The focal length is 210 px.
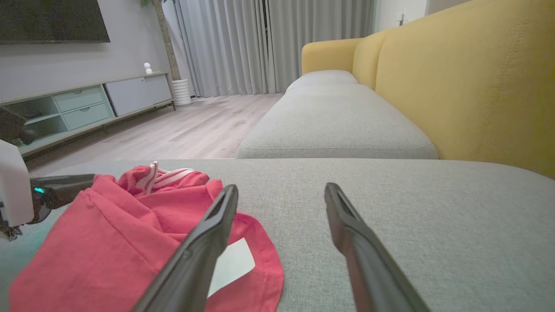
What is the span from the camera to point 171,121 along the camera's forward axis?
238.4 cm

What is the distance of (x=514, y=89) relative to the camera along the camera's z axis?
0.391 metres

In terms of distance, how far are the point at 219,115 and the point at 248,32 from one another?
1697mm

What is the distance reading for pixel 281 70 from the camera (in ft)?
11.334

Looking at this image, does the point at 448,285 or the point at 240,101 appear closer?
the point at 448,285

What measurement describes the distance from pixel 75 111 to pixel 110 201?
223.9 centimetres

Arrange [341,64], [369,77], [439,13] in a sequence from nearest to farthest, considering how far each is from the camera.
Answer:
[439,13] → [369,77] → [341,64]

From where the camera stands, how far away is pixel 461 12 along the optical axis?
538 mm

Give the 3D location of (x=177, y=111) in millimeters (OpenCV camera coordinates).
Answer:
(-1360, -841, 2900)

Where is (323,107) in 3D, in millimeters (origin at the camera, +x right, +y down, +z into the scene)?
(171, -247, 803)

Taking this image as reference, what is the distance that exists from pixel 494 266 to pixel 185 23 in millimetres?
4378

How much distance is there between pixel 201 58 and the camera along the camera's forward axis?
140.82 inches

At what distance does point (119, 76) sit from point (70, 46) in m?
0.546

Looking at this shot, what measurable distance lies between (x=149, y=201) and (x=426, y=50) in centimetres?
89.1

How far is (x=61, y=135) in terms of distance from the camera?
5.383 ft

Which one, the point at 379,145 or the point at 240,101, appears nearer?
the point at 379,145

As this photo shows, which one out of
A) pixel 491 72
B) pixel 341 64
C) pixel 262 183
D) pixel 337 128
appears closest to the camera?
pixel 262 183

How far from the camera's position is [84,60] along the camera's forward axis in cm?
206.8

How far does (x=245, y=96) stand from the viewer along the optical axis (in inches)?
138.00

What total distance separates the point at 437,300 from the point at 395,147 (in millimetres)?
438

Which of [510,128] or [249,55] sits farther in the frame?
[249,55]

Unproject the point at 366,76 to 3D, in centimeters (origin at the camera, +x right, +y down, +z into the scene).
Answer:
(64.2, -70.0, 153.4)

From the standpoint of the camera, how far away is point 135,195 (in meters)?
0.220
